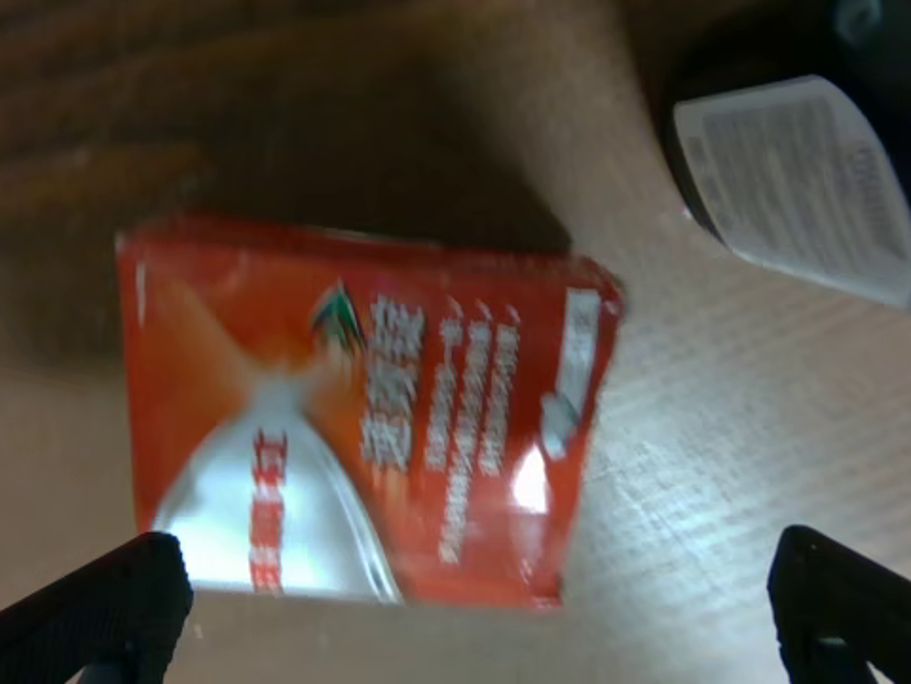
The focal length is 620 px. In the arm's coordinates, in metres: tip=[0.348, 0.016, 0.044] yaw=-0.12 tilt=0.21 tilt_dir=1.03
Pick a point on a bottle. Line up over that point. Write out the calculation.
Bottle: at (866, 113)
Where the gripper would land: (450, 502)
Offset right in the image ≈ 0.050 m
Offset up in the image ≈ 0.065 m
Image right, in the arm's axes = (cos(yaw), sin(yaw)) = (cos(-0.12), sin(-0.12)) = (0.993, -0.120)
Image up, in the arm's axes = (-sin(yaw), cos(yaw)) = (0.120, 0.993)
Move = offset right × image right + offset up × image up = 0.050 × (0.993, -0.120) + 0.065 × (0.120, 0.993) = (0.057, 0.059) m
Goal = tip + move = (0.348, 0.016) + (0.057, 0.059) = (0.405, 0.075) m
Length of the move = √(0.057² + 0.059²) = 0.082 m
Lined up already (within 0.02 m)? 0.082 ≥ 0.02, so no
